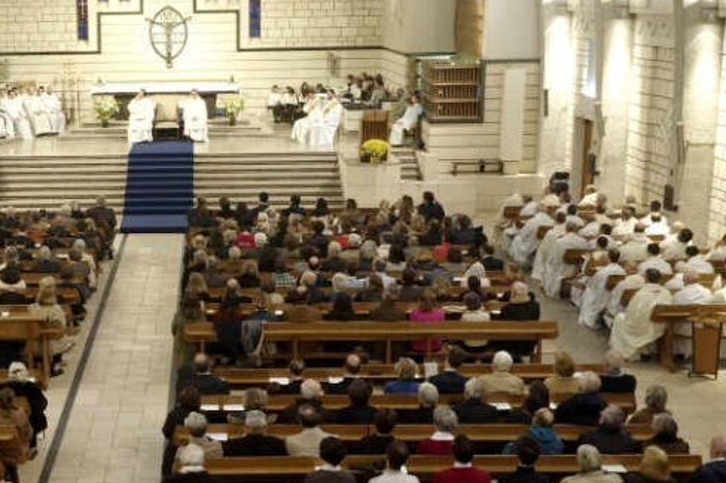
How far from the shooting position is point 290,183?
24317 millimetres

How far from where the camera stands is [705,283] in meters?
14.9

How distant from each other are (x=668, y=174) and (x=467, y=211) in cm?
606

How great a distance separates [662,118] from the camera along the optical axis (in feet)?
64.9

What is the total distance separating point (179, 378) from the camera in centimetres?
1222

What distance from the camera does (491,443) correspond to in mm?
9579

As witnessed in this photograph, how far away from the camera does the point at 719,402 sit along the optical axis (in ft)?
43.9

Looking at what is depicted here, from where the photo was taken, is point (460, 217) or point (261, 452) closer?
point (261, 452)

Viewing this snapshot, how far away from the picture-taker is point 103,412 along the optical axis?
12119 millimetres

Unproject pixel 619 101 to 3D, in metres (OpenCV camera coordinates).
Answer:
(4.04, -2.25, 21.08)

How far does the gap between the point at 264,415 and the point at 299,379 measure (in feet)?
5.62

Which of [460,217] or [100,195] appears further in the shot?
[100,195]

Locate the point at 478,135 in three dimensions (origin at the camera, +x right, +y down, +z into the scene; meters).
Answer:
(2.19, -2.06, 25.14)

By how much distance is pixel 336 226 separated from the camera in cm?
1761

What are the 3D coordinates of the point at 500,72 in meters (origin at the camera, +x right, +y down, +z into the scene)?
(2.63, -3.34, 25.40)

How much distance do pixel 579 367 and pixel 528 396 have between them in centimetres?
184

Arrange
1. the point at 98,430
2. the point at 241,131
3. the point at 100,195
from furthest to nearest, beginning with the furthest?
the point at 241,131, the point at 100,195, the point at 98,430

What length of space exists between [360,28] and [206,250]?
1749 cm

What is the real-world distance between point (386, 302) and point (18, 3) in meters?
21.5

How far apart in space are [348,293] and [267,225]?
4.27m

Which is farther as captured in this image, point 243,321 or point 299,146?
point 299,146

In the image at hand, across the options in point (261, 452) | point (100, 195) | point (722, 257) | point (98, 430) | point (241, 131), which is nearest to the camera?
point (261, 452)

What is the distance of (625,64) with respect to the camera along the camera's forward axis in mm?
21036
